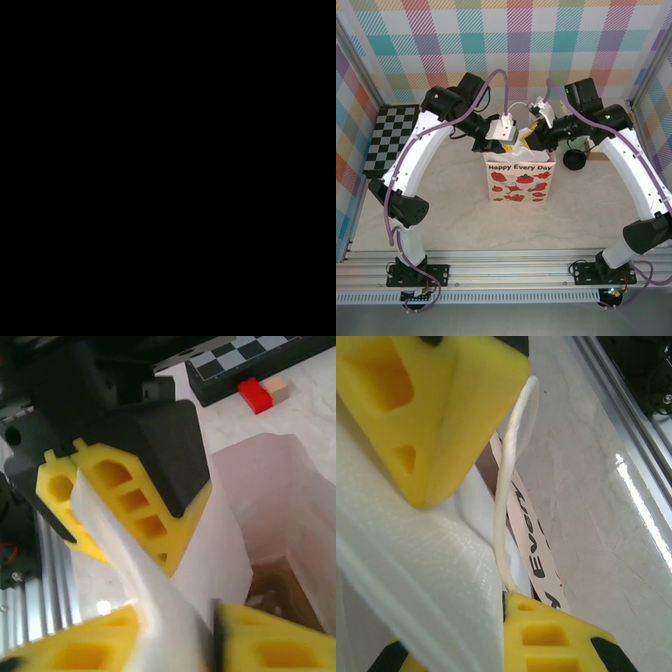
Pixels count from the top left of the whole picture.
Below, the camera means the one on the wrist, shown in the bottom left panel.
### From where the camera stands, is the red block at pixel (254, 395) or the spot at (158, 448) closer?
spot at (158, 448)

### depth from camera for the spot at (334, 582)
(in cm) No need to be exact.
29

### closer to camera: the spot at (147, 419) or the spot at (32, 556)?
spot at (147, 419)

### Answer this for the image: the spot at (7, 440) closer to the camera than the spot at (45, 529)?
yes

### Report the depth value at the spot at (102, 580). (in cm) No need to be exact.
50

